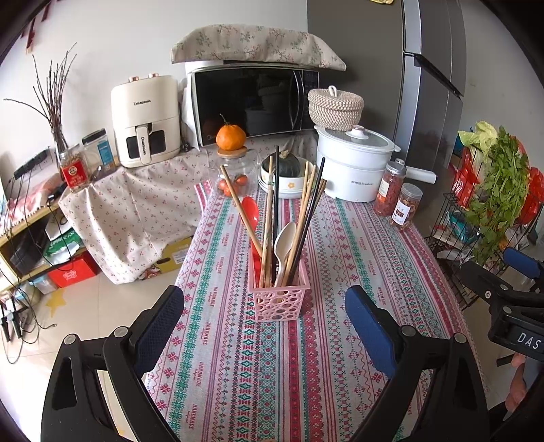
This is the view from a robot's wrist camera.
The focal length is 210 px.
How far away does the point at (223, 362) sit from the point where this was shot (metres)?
Its depth is about 0.265 m.
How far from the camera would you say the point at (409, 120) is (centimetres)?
About 54.9 cm.
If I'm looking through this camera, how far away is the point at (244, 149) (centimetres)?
The depth is 55.8 cm.
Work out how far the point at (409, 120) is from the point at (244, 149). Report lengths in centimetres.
60.9 cm or so.
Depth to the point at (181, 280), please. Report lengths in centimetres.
The point at (181, 280) sits about 38.0 cm away.
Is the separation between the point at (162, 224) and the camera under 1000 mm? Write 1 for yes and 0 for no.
1
